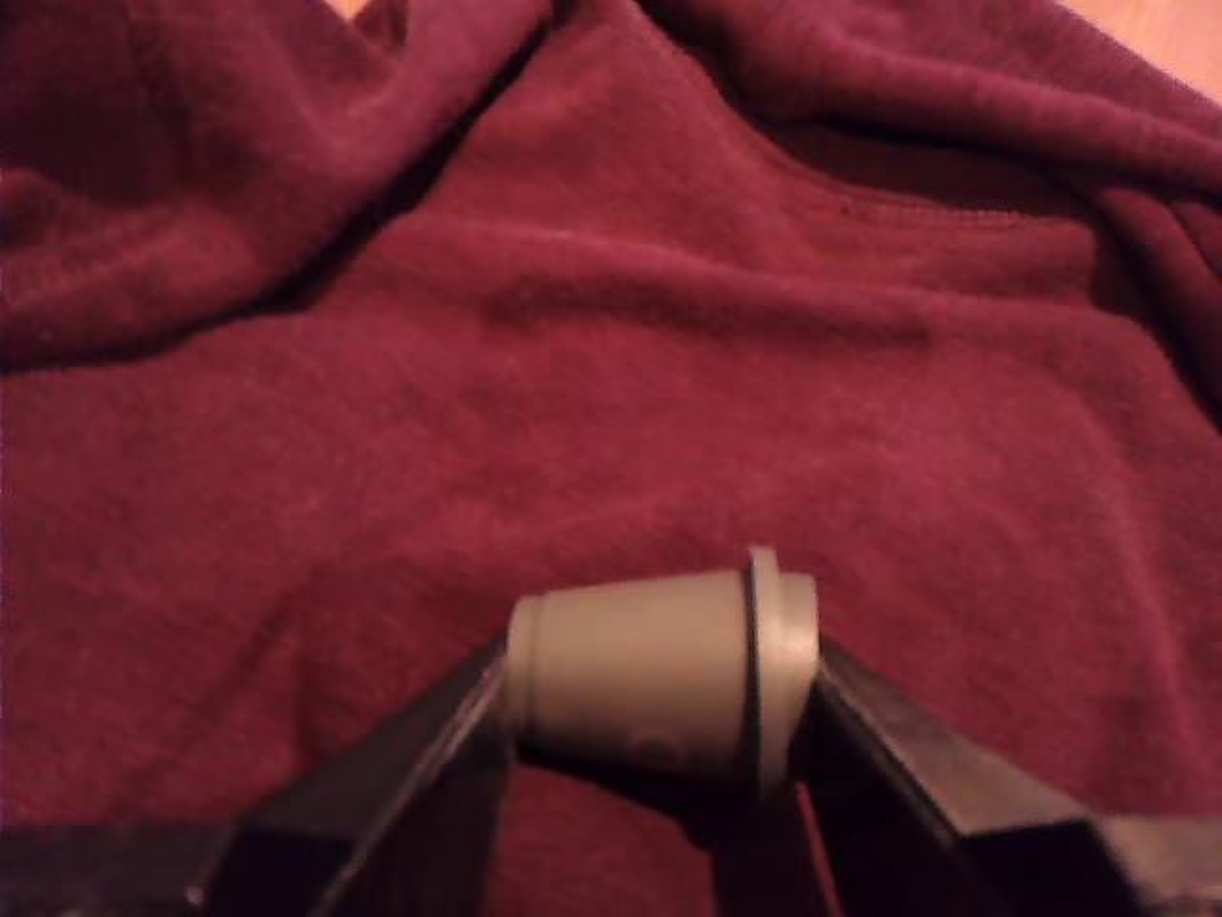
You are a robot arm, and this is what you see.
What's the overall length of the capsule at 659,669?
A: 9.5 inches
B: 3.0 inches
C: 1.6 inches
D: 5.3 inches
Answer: C
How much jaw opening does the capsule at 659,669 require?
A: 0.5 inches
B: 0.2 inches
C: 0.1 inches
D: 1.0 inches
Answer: D
